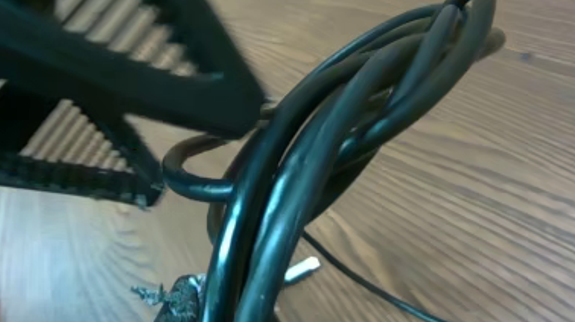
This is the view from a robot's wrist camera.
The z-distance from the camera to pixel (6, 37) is 7.9 cm.
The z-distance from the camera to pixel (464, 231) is 35.5 cm.
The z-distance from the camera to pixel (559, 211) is 33.5 cm.
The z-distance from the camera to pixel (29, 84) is 8.9 cm.
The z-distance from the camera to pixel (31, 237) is 63.0 cm.
